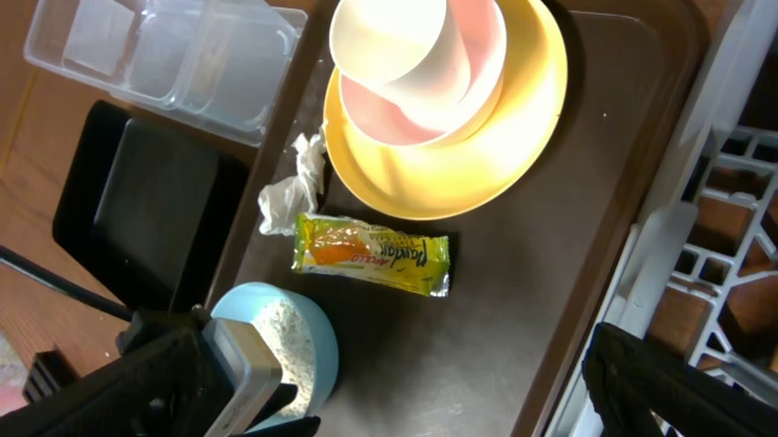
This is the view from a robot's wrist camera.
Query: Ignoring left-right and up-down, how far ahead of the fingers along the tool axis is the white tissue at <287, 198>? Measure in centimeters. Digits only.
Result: 22.9
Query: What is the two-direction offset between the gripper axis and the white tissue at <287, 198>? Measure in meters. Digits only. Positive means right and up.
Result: [-0.082, -0.050]
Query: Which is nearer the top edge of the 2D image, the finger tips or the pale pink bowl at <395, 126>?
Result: The pale pink bowl at <395, 126>
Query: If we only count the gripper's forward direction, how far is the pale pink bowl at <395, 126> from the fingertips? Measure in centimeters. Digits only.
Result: 22.2
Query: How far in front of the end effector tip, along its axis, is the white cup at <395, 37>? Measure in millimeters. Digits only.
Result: 182
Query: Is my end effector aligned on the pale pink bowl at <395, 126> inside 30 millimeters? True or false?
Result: True
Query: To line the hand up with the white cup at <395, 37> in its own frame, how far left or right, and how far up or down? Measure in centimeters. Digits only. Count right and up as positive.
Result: [0.5, 7.2]
